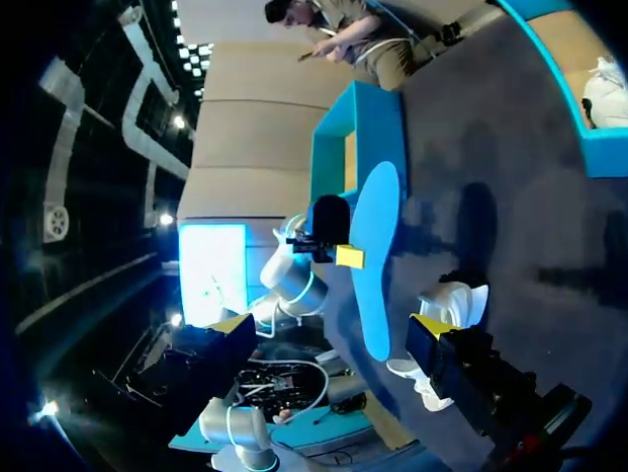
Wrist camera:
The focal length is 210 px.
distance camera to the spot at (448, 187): 34.9 centimeters
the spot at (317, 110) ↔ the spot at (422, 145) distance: 223.9 centimeters
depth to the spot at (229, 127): 202.1 centimeters
